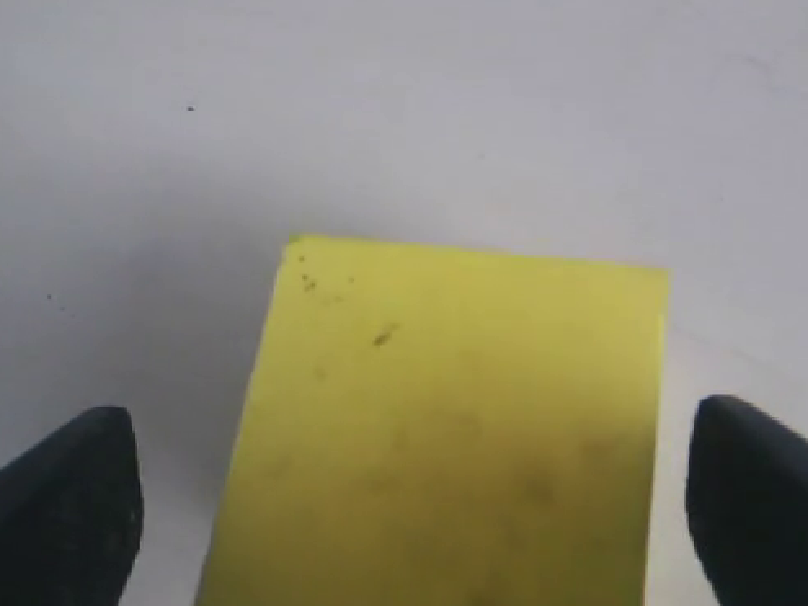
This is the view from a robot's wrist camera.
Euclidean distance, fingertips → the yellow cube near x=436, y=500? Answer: The fingertips are 11 millimetres from the yellow cube near x=436, y=500.
